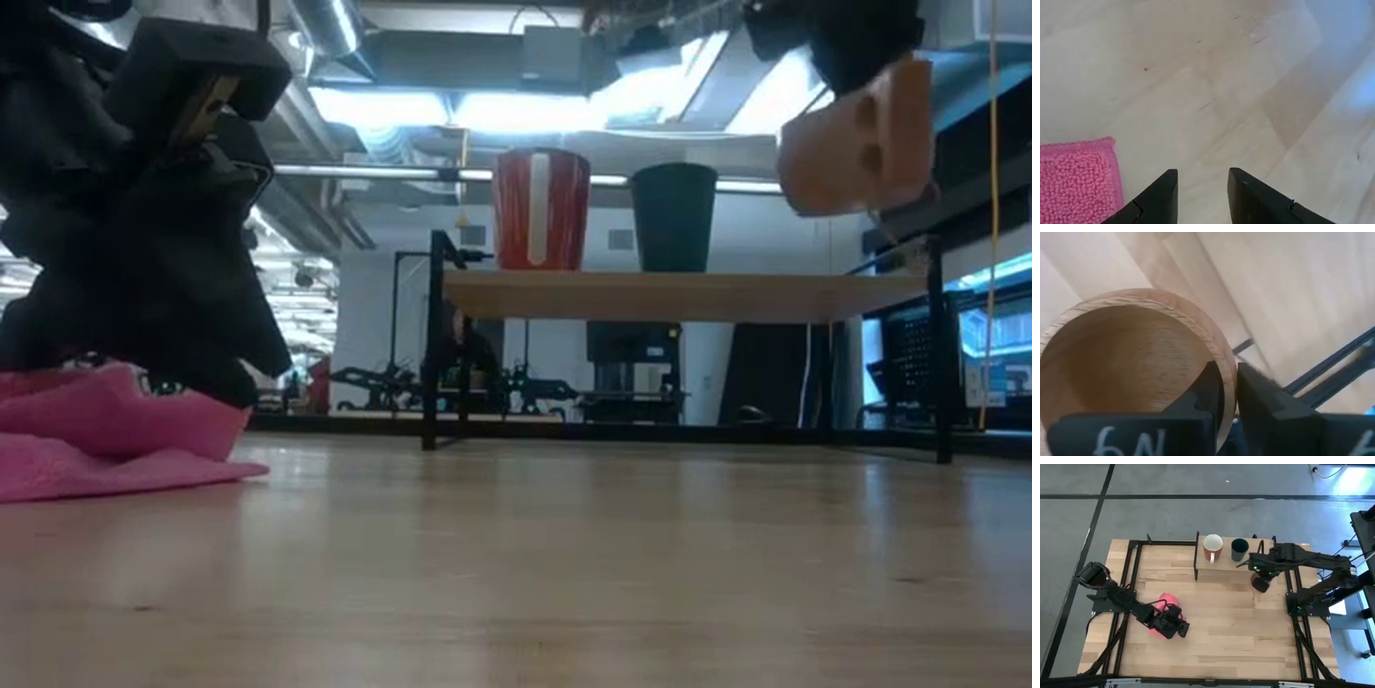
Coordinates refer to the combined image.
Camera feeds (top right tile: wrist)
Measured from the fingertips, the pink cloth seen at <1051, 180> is 5.9 centimeters away.
